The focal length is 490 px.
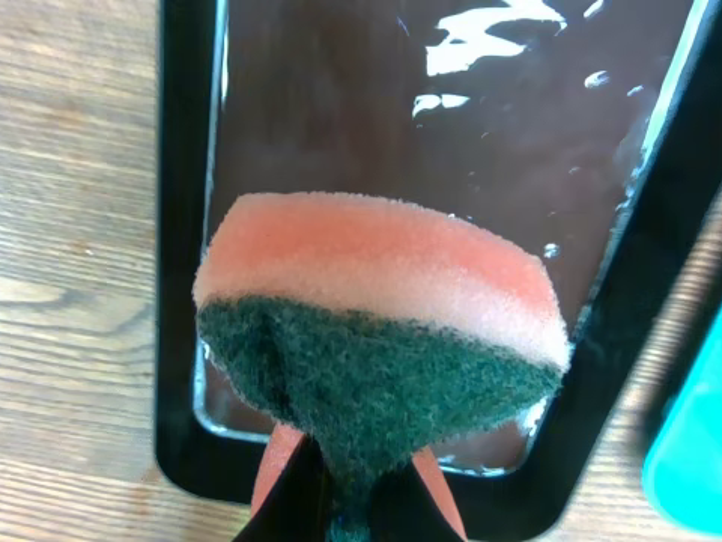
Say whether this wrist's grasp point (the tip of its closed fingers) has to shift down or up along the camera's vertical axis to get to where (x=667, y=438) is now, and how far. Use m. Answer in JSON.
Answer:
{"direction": "down", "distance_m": 0.048}

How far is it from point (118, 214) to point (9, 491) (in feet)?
0.66

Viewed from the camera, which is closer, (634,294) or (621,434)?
(634,294)

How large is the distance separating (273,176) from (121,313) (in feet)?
0.34

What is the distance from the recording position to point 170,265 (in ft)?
0.62

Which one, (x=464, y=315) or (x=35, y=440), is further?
(x=35, y=440)

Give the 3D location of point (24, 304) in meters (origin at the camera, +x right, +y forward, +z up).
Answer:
(-0.164, 0.232, -0.017)

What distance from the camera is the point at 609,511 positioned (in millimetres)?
275

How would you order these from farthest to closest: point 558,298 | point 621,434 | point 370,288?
point 621,434
point 558,298
point 370,288

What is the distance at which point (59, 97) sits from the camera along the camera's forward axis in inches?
7.62

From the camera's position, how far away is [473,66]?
18.2 centimetres

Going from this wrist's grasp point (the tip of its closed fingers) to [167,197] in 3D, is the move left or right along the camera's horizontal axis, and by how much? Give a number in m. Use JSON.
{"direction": "left", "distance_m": 0.067}

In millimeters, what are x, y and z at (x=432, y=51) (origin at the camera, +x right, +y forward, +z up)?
(26, 181, 81)

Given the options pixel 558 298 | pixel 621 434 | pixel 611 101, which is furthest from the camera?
pixel 621 434

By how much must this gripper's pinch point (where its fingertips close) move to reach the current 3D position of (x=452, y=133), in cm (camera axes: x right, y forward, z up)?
(3.9, 9.7, 8.8)

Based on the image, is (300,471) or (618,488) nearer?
(300,471)

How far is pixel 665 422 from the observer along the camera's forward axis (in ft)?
0.78

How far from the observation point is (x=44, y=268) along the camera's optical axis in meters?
0.22

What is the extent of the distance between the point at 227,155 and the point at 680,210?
176 mm

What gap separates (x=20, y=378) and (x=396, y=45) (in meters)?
0.25

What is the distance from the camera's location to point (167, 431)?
21.7 cm

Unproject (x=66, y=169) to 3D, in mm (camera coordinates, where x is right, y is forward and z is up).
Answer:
(-126, 205, 43)

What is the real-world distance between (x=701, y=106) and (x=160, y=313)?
0.705 feet

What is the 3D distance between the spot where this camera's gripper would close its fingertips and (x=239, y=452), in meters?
0.17

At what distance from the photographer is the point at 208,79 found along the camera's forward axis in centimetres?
18.3

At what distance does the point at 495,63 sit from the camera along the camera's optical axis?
0.18 meters

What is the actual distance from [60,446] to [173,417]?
3.99 inches
